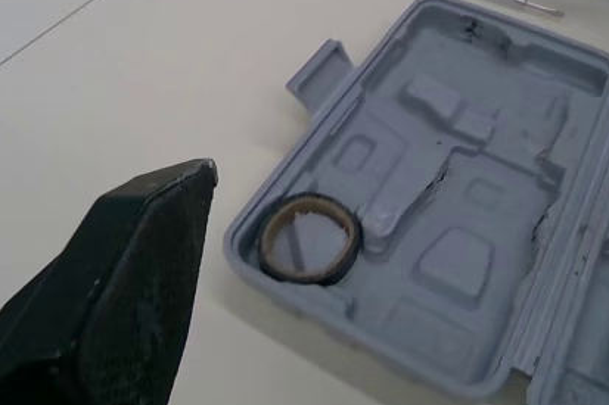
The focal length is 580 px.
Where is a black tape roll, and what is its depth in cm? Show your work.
Position in the image: (282, 212)
Edges: (257, 235), (361, 241)
Span in the image = sqrt((361 - 257)^2 + (241 - 235)^2) = 104 px
Real span: about 4.2 cm
Depth = focal length * real span / span in the image = 580 * 4.2 / 104 = 23.4 cm
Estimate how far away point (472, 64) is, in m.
0.315
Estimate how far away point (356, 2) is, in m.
0.357
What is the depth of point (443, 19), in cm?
33.4
